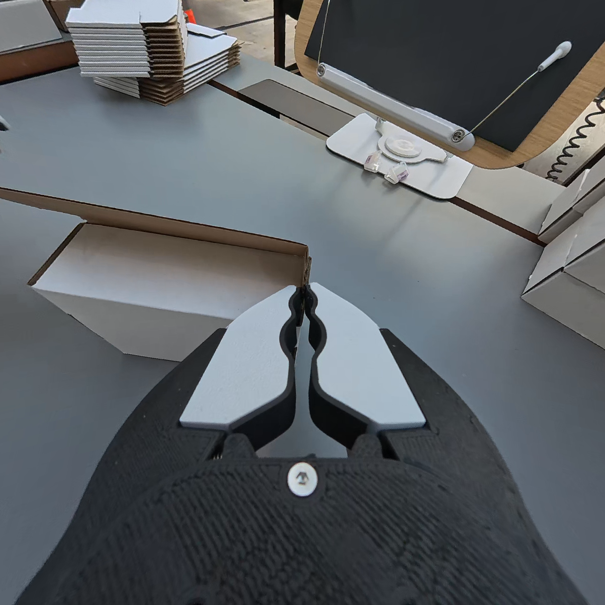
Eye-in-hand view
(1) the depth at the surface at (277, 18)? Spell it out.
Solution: One thousand eight hundred thirty-eight millimetres.
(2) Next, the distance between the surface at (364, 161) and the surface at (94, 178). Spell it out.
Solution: Three hundred eighty-seven millimetres.
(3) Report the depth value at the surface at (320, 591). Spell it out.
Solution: Thirty-eight millimetres.
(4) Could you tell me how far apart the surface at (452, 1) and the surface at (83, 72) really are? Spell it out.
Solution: Five hundred twenty-four millimetres.
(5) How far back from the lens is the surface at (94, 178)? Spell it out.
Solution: Three hundred forty-one millimetres.
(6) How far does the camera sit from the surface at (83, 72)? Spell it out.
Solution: Four hundred three millimetres.
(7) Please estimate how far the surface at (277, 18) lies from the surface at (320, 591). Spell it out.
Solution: Two thousand seven hundred seventy millimetres.
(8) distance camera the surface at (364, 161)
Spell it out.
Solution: Four hundred five millimetres.
